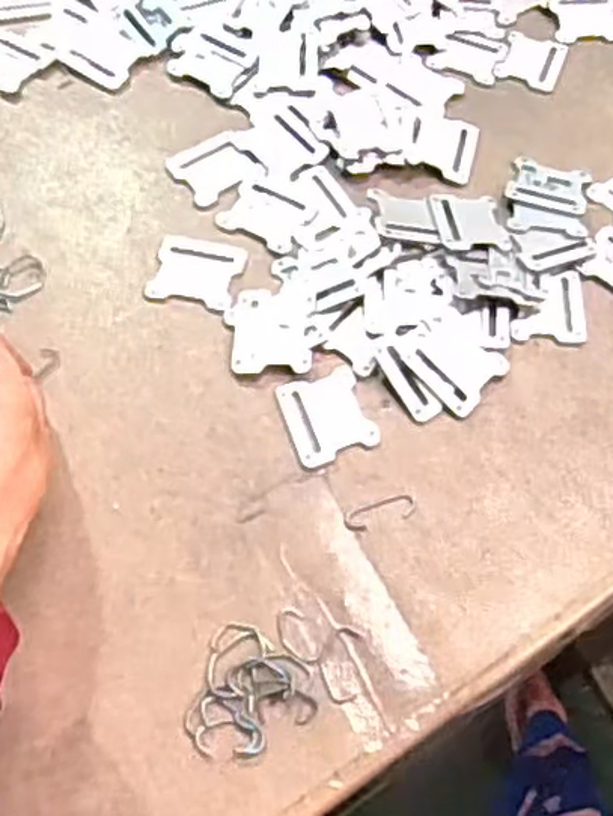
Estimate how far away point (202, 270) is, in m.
0.52
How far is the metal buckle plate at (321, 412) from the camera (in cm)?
48.0
